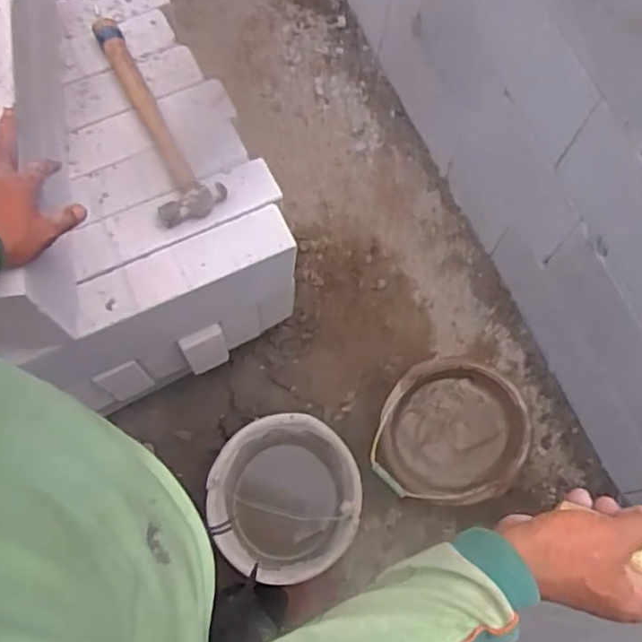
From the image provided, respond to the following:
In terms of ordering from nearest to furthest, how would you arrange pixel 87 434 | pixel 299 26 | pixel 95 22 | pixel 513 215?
1. pixel 87 434
2. pixel 95 22
3. pixel 513 215
4. pixel 299 26

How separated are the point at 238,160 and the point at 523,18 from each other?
52.3cm

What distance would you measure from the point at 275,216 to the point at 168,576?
584 mm

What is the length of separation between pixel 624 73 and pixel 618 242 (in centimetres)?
26.1

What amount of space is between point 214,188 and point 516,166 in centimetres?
63.5

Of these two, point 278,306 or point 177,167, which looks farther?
point 278,306

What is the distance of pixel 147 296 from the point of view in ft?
2.91

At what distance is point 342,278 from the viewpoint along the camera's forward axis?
1.48 m

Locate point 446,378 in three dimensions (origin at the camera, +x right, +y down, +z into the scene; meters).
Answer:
(0.249, 0.116, 1.283)

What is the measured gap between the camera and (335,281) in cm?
148.2

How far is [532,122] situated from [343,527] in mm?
791

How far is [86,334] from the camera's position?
2.851 ft

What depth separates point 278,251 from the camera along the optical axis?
0.93m

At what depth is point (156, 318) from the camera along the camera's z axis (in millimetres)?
936

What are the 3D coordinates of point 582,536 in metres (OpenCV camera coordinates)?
(0.173, 0.143, 0.423)

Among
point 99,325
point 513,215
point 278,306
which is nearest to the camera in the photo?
point 99,325

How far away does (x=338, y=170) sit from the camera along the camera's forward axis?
61.59 inches

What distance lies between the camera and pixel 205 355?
1.15 meters

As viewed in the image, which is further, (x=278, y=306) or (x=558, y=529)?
(x=278, y=306)

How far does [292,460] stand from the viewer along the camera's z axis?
4.205 feet

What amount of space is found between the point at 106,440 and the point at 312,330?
1.03 m

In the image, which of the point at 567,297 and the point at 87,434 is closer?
the point at 87,434

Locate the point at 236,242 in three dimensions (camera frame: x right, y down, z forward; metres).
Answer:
(-0.120, -0.110, 0.915)
